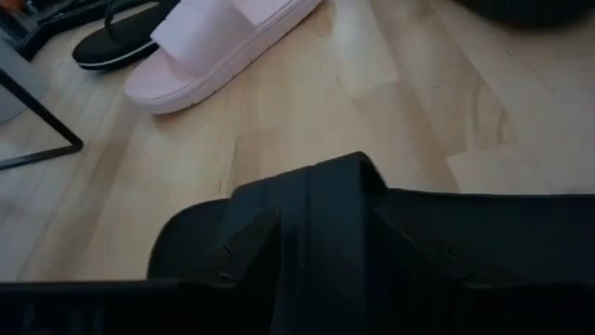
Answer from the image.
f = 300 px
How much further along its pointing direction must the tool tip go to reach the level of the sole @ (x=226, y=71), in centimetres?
20.6 centimetres from the fingertips.
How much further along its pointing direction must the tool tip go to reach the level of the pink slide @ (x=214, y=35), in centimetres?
20.0 centimetres from the fingertips.
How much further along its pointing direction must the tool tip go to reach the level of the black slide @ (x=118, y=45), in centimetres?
30.9 centimetres from the fingertips.
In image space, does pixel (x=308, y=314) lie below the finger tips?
Yes.
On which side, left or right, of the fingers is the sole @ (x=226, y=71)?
Easy: left.
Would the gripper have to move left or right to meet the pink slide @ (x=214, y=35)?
Easy: left.
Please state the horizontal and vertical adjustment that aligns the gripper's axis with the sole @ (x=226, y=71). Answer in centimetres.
The gripper should go 8.1 centimetres left and 4.6 centimetres up.
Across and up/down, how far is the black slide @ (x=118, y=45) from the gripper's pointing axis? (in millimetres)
You'd move 239 millimetres left and 75 millimetres up.
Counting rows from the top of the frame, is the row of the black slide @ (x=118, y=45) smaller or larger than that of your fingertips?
The row number is smaller for the black slide @ (x=118, y=45).
